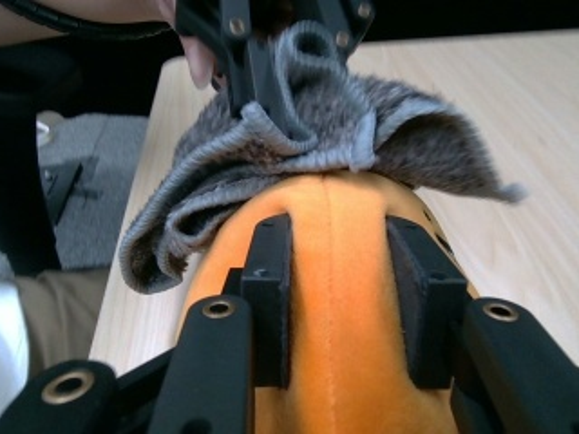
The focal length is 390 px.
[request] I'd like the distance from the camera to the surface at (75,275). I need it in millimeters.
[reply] 357 millimeters
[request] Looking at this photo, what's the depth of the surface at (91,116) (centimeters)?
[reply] 164.4 centimeters
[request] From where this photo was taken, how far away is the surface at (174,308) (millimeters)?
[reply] 227 millimeters
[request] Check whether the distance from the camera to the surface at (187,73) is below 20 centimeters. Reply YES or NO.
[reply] NO
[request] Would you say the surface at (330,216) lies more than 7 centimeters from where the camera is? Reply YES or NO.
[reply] YES
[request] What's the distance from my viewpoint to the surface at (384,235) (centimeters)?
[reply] 9.3 centimeters
